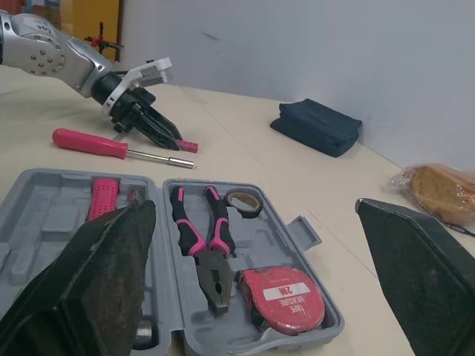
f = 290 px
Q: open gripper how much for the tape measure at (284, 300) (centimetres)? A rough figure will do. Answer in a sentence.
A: The true width of the tape measure at (284, 300) is 6 cm.
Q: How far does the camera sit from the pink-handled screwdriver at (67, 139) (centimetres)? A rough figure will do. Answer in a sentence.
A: The distance from the camera to the pink-handled screwdriver at (67, 139) is 35 cm.
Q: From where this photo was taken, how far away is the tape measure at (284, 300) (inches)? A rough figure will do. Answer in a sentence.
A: In this image, the depth of the tape measure at (284, 300) is roughly 9 in.
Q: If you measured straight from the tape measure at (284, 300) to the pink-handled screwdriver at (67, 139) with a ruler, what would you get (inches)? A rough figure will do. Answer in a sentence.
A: A straight line from the tape measure at (284, 300) to the pink-handled screwdriver at (67, 139) would be 12 in long.
